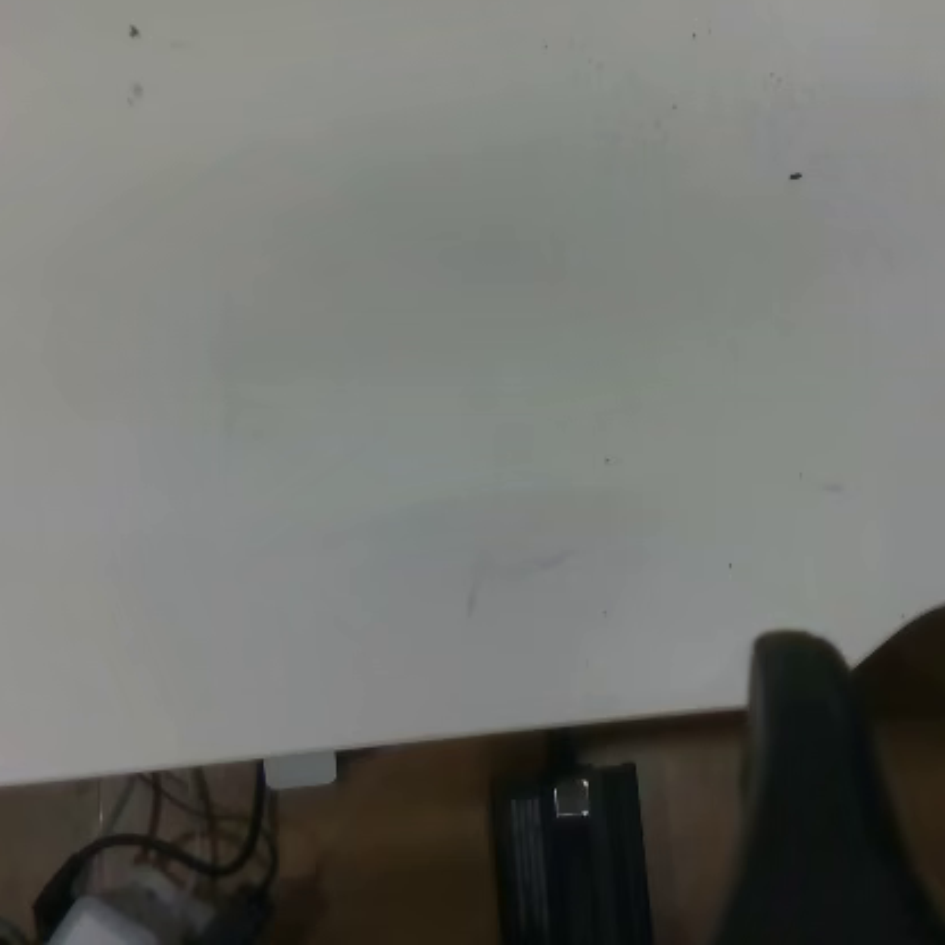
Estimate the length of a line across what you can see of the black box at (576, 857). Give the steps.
Actual size ≈ 12.8 cm
Opposite edges: (497, 863), (644, 853)
Apparent size = √((644 - 497)² + (863 - 853)²) = 147 px
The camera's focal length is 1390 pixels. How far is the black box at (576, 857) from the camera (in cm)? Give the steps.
Depth = focal length × actual size / apparent size = 1390 × 12.8 / 147 = 121.0 cm
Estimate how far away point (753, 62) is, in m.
0.44
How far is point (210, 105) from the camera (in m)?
0.44
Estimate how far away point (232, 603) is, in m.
0.41
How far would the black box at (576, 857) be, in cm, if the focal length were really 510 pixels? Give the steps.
Depth = focal length × actual size / apparent size = 510 × 12.8 / 147 = 44.4 cm
